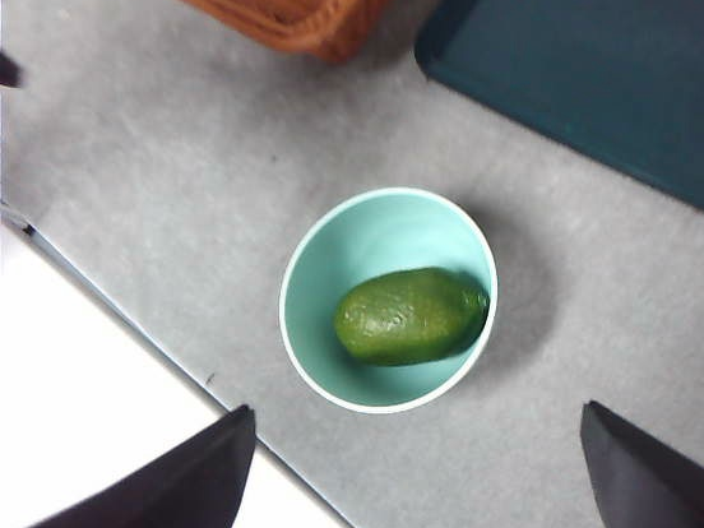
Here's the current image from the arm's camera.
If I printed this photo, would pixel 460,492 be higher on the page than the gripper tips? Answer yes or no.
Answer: No.
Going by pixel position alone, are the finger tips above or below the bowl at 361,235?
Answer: In the picture, the finger tips are below the bowl at 361,235.
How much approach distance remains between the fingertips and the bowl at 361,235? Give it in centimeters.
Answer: 22.1 centimeters from the fingertips.
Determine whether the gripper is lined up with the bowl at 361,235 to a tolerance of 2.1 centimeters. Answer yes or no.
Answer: no
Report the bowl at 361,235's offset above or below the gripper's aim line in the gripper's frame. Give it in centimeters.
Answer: You'd move 2.3 centimeters down.
